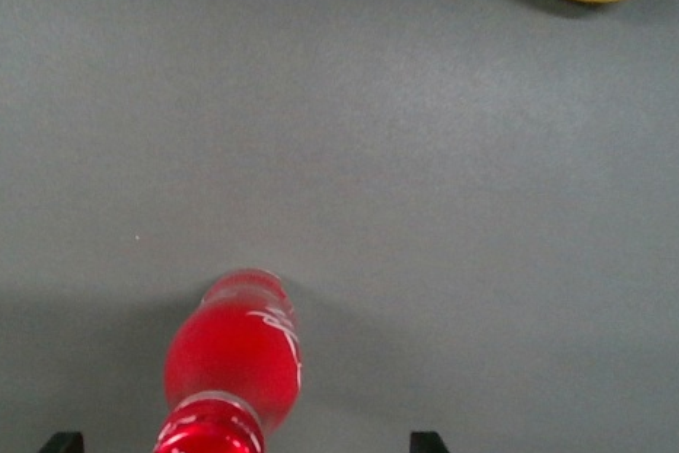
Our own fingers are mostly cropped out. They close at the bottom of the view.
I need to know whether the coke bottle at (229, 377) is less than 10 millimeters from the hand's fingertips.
no
